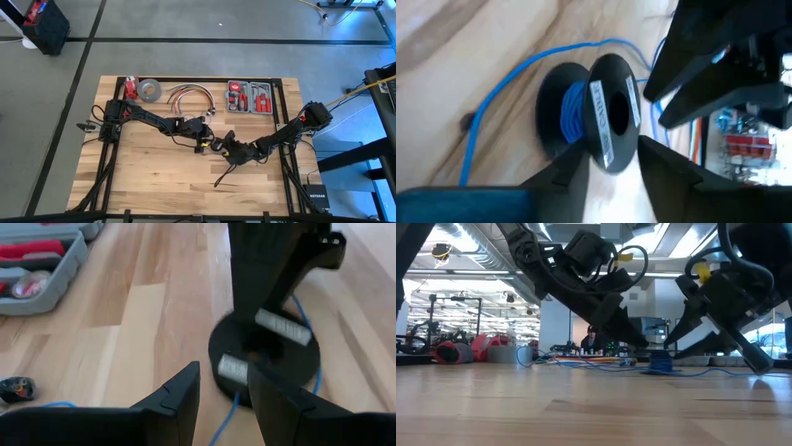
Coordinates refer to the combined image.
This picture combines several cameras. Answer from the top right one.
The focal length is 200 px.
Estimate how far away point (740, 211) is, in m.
0.041
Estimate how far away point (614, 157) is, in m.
0.104
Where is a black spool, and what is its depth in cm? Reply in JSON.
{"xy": [612, 112], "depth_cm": 11.0}
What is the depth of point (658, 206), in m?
0.080
